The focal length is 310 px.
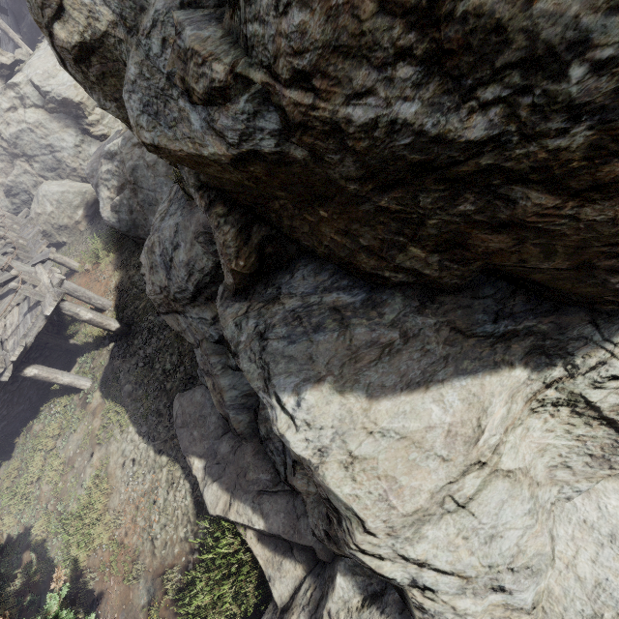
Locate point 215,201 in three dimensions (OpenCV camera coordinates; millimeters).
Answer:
(-1016, -1162, 3336)

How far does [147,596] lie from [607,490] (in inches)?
322

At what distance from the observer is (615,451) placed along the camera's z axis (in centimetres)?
276

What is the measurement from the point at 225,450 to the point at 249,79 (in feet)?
19.5

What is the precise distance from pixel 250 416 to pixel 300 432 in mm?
2958

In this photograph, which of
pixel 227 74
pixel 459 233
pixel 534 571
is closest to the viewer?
pixel 227 74

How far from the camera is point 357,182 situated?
2.01 metres

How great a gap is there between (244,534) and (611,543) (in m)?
4.89

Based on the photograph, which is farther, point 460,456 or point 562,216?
point 460,456

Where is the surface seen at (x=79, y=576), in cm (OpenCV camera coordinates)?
(-547, 637, 737)

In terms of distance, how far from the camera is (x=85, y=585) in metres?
7.11

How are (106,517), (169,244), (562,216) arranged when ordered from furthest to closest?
1. (106,517)
2. (169,244)
3. (562,216)

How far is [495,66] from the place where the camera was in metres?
1.26

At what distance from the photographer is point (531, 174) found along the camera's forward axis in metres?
1.49

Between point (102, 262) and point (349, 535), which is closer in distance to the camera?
point (349, 535)

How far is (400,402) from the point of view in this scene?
9.39 ft

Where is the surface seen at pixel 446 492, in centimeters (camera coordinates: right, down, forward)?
(123, 165, 279)

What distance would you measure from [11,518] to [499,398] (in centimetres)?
1371

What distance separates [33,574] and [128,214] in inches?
442

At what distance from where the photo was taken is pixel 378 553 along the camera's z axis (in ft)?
9.37

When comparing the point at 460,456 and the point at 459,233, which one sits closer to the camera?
the point at 459,233

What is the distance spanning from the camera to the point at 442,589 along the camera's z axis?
2.82 m

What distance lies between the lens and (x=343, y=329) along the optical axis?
3.10 metres
